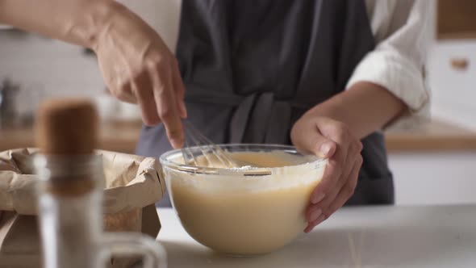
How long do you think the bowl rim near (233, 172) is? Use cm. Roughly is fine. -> about 19 cm
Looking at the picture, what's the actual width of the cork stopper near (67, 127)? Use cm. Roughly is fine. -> about 4 cm
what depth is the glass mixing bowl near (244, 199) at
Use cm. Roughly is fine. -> about 95 cm
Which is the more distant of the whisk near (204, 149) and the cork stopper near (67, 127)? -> the whisk
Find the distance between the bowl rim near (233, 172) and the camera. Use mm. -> about 947 mm
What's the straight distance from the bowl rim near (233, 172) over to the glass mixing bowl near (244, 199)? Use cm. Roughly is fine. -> about 3 cm
